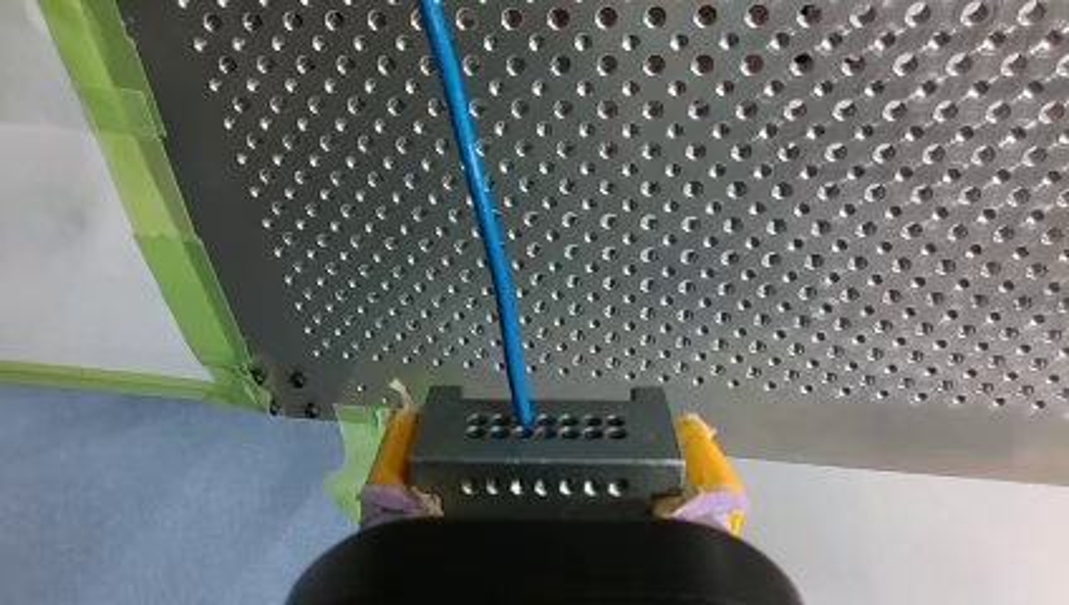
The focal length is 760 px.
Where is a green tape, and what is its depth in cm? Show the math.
Location: (361, 422)
Edges: (348, 514), (363, 406)
Apparent size = sqrt((363 - 348)^2 + (514 - 406)^2) = 109 px
True size ≈ 7.2 cm
Distance = focal length * true size / apparent size = 760 * 7.2 / 109 = 50.2 cm
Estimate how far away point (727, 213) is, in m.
0.366
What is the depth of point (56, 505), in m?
0.688
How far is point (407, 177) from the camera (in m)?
0.386
